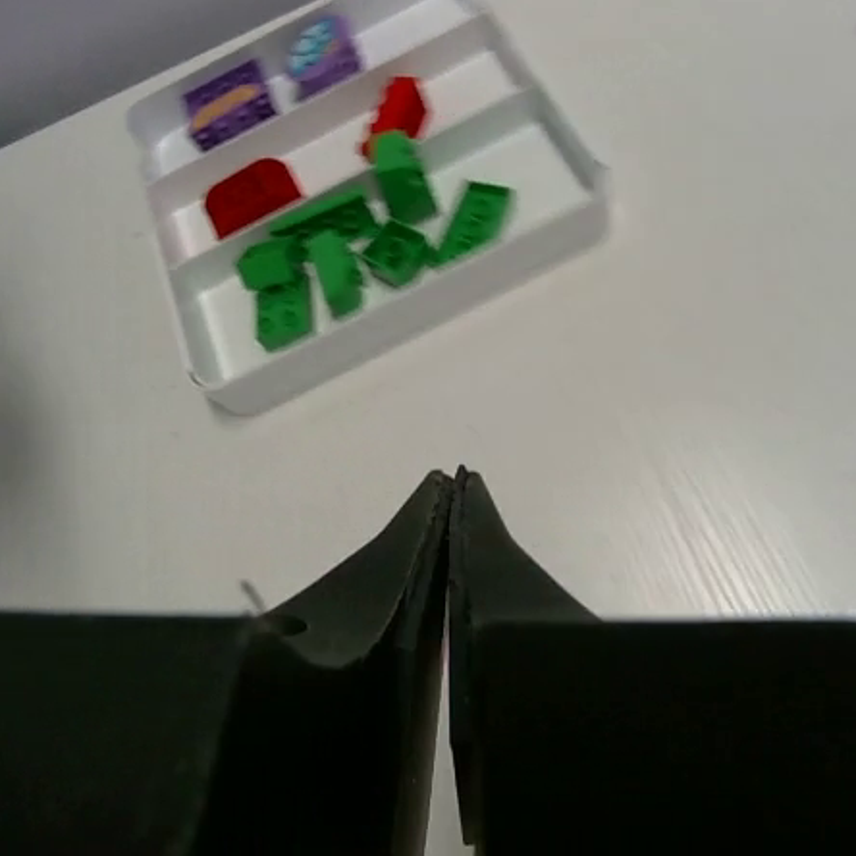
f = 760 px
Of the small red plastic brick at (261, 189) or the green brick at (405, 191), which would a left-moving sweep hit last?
the small red plastic brick
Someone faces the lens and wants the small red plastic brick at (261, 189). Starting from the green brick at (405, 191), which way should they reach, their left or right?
right
